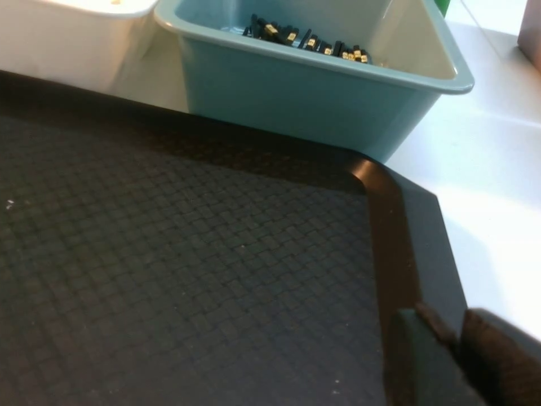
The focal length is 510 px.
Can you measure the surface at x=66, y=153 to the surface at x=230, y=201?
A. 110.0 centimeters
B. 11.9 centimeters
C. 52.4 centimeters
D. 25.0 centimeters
B
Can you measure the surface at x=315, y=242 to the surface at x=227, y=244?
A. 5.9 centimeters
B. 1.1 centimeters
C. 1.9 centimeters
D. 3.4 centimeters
A
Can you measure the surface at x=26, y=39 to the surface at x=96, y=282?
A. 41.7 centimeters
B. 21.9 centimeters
B
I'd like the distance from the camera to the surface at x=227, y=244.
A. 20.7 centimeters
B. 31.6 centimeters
B
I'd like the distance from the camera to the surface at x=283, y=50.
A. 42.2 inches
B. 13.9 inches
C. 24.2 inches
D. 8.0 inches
B
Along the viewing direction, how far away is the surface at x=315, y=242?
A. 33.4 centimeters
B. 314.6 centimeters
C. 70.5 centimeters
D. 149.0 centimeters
A
